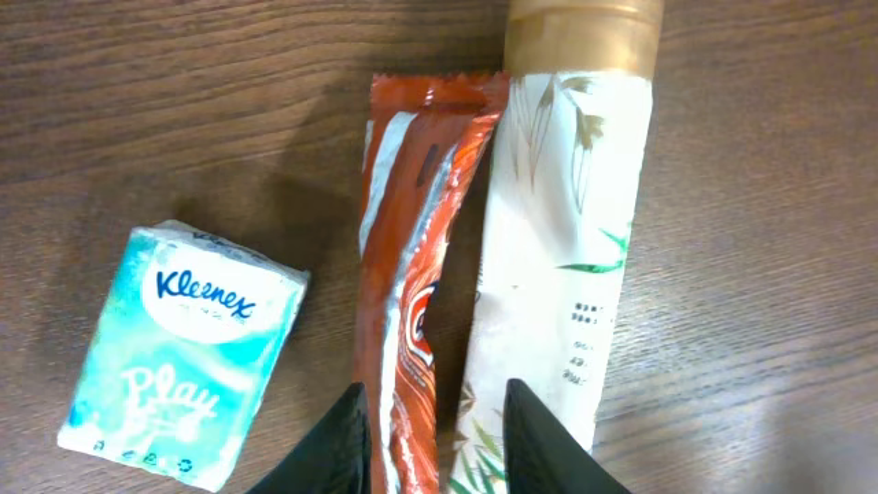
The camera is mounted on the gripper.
- How far must the end effector travel sideways and vertically to aim directly at the tube located at (580, 41) (millimeters)? Leave out the unit. Count right and up as positive.
= [41, 69]
- Where does the Kleenex pack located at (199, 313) sit laterally compared with the fingertips (millimeters)? Leave out the unit. Count right as positive.
= -73
- With 20 mm more along my pointing direction, would I still be short of the Kleenex pack?
= Yep
- Tool tip moves 100 mm along its heading. Still short of the tube located at (580, 41) afterwards?
= Nope
